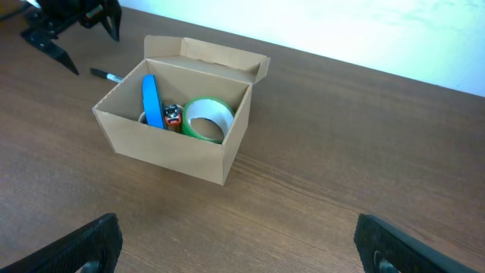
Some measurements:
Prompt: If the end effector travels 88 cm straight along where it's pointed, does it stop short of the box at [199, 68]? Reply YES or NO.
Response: NO

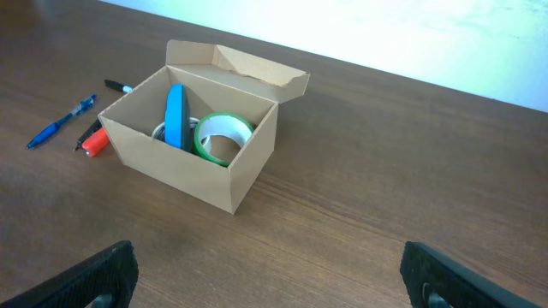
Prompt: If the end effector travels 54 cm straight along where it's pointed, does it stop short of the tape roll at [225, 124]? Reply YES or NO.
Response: NO

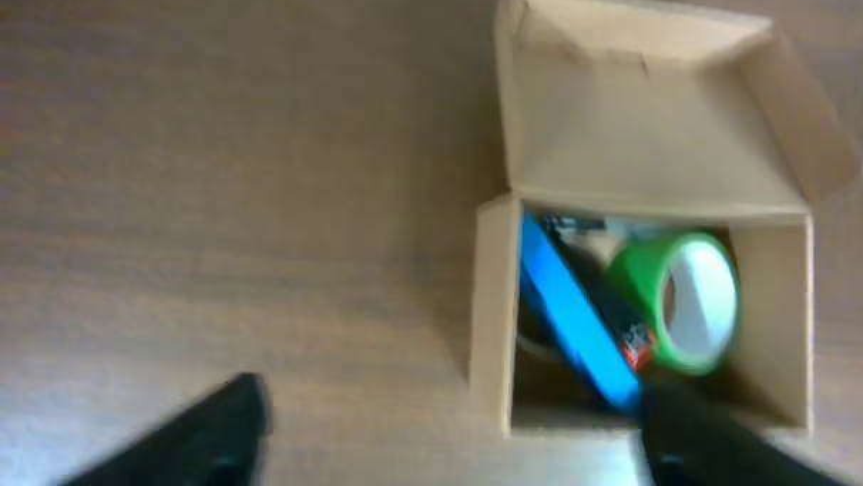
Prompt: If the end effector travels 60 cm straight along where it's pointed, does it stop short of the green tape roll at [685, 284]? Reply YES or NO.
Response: NO

